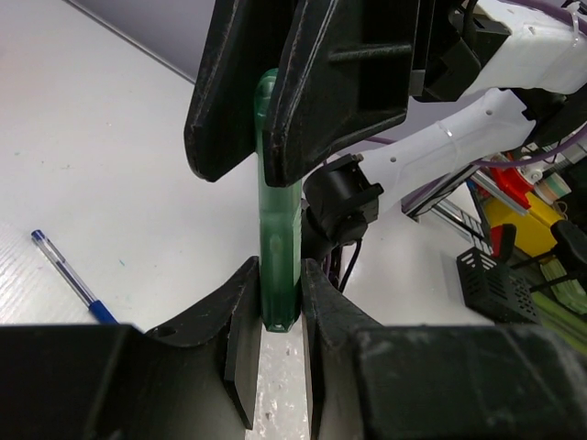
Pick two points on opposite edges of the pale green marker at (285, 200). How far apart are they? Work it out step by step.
True size ≈ 1.2 cm
Edges: (258, 201), (300, 200)
Size in the image = √((300 - 258)² + (201 - 200)²) = 42 px
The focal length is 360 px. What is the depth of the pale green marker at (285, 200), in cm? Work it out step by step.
Depth = focal length · true size / size in the image = 360 · 1.2 / 42 = 10.3 cm
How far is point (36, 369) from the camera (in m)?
0.032
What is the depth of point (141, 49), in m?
0.585
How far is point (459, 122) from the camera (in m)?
0.399
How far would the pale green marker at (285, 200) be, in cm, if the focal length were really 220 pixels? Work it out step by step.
Depth = focal length · true size / size in the image = 220 · 1.2 / 42 = 6.3 cm
